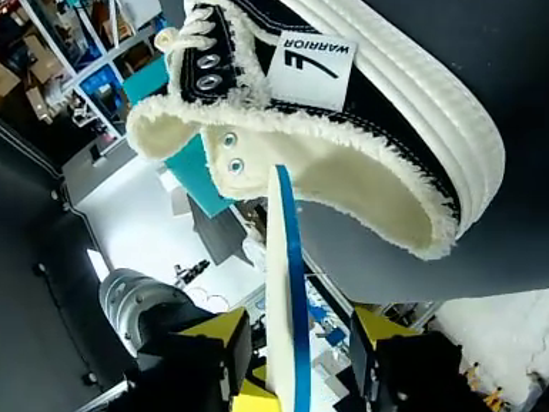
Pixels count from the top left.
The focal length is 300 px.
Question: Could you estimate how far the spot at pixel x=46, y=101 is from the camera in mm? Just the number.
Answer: 1778

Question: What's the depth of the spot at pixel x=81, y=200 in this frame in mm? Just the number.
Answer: 2712

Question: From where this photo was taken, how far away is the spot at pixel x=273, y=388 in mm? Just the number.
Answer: 146

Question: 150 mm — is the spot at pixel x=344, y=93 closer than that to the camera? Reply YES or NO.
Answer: YES

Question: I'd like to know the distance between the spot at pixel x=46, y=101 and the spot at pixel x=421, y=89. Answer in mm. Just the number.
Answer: 2644

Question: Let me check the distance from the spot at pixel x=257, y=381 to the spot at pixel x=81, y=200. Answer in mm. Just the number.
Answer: 3268

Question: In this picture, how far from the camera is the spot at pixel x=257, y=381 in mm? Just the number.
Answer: 160

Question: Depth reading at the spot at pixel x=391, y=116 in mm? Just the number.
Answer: 109

